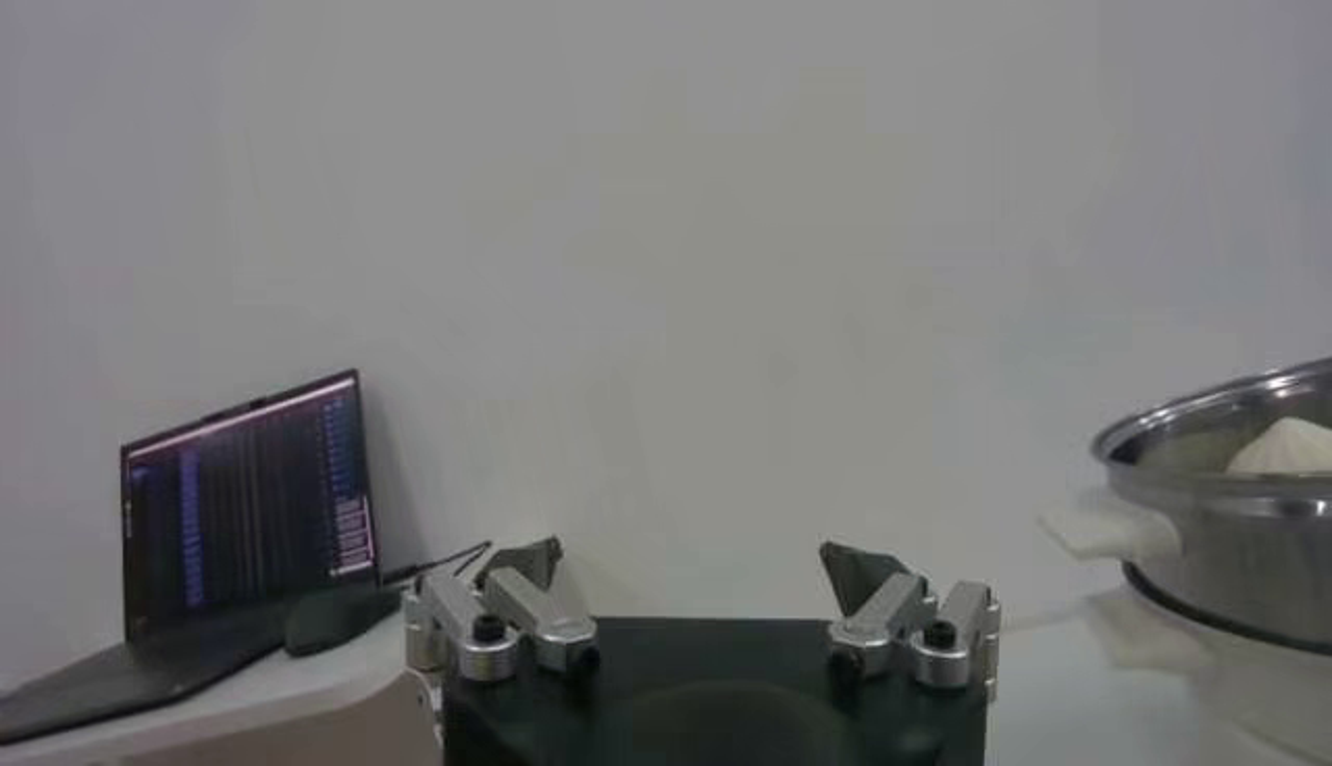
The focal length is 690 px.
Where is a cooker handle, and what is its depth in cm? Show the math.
Location: (1112, 527)
Opposite edges: (1039, 522), (1174, 527)
Size in the image = sqrt((1174 - 1039)**2 + (527 - 522)**2) = 135 px
Physical size ~ 6.6 cm
Distance = focal length * physical size / size in the image = 690 * 6.6 / 135 = 33.7 cm
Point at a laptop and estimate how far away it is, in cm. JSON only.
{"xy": [246, 523], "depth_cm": 80.3}
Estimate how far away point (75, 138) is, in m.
0.868
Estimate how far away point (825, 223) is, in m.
0.688
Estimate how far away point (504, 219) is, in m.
0.760
